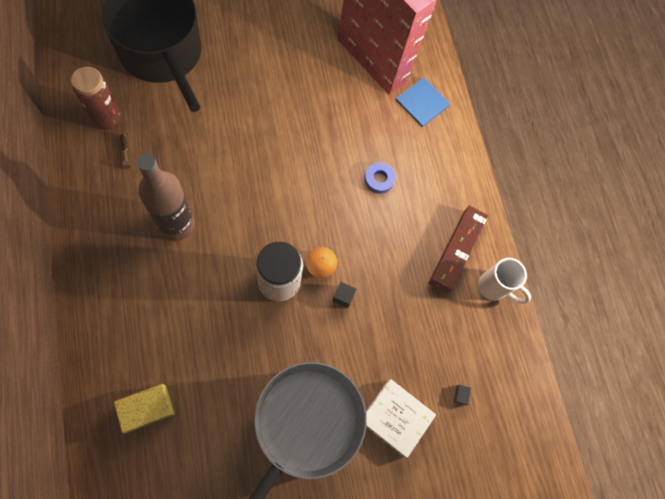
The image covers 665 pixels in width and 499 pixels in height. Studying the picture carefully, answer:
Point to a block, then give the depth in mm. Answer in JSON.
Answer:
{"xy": [462, 394], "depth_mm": 1163}

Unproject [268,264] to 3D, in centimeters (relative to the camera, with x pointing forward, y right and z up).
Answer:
(108.1, -12.0, -2.9)

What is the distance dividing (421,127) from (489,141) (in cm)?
113.6

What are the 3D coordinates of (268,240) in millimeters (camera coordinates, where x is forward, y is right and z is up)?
(1246, -137, 19)

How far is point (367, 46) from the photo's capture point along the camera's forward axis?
4.331ft

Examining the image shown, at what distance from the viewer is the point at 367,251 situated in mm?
1258

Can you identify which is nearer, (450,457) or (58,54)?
(450,457)

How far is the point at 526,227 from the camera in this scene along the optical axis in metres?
2.296

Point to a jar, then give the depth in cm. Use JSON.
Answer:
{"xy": [96, 97], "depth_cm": 116.9}

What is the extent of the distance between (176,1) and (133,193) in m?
0.466

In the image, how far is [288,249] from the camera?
1.093 metres

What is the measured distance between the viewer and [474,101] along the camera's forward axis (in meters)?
2.449

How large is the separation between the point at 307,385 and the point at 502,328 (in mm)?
431

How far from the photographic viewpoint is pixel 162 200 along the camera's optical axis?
1.037 m

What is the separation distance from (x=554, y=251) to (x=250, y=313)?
4.937 feet

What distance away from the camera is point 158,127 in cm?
130.2

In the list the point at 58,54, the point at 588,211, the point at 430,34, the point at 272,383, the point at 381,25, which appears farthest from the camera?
the point at 588,211

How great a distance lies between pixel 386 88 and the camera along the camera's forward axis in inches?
53.87

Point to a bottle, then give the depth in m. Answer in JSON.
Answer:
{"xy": [165, 200], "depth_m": 1.040}

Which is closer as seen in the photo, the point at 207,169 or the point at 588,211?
the point at 207,169
